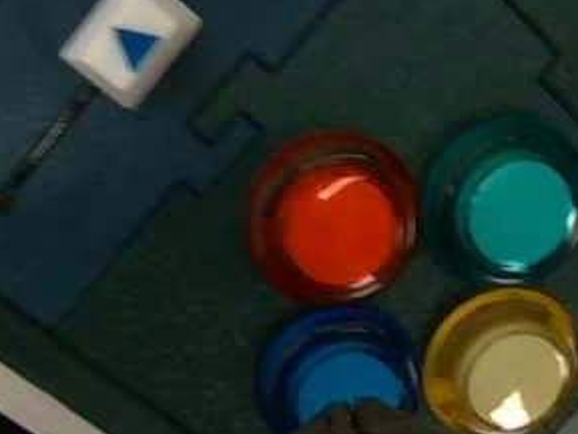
Question: What's the distance between the round translucent blue dome button at (338, 372) and the spot at pixel (346, 326) (cm)?
Answer: 0.9 centimeters

Question: What depth would a depth sensor at the camera report for the spot at pixel (133, 392)?
(A) 16.4 centimeters
(B) 7.1 centimeters
(C) 10.8 centimeters
Answer: (A)

Question: Out of the spot at pixel (510, 308) and the spot at pixel (17, 9), which is closer in?
(A) the spot at pixel (17, 9)
(B) the spot at pixel (510, 308)
Answer: (A)

Question: Estimate the distance from the camera to the round translucent blue dome button at (338, 372).
(A) 8.5 centimeters
(B) 16.0 centimeters
(C) 30.0 centimeters
Answer: (B)

Question: Work out how far the spot at pixel (346, 326) is from the camera's viewpoint.
(A) 3.1 centimeters
(B) 5.4 centimeters
(C) 16.4 centimeters
(D) 9.4 centimeters
Answer: (C)

